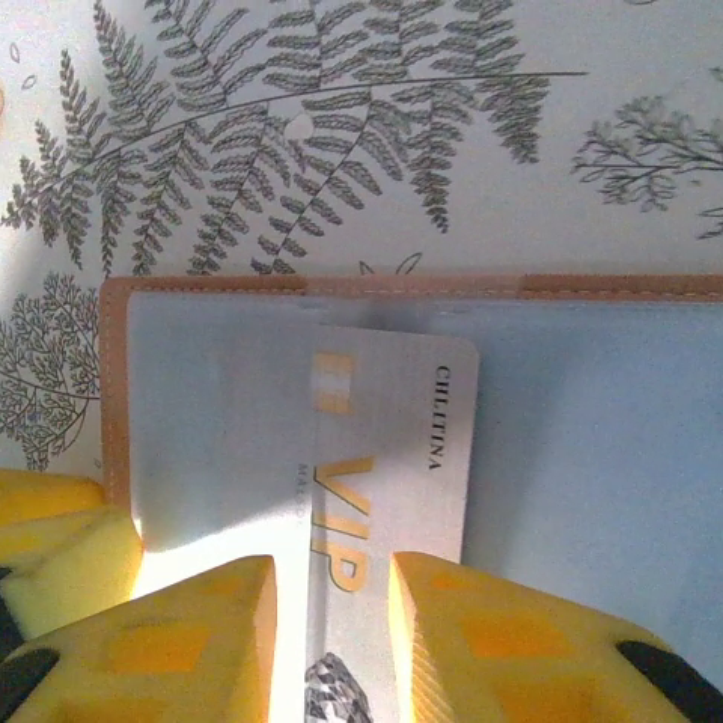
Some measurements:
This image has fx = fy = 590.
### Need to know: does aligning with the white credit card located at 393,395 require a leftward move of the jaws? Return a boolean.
False

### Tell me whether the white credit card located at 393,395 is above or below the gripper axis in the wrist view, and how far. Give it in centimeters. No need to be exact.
About 2 cm up.

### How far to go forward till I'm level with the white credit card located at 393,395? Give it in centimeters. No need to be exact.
Looks like 2 cm.

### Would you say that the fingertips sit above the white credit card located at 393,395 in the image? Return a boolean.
False.

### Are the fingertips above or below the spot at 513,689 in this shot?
The fingertips appear above the spot at 513,689 in the shot.

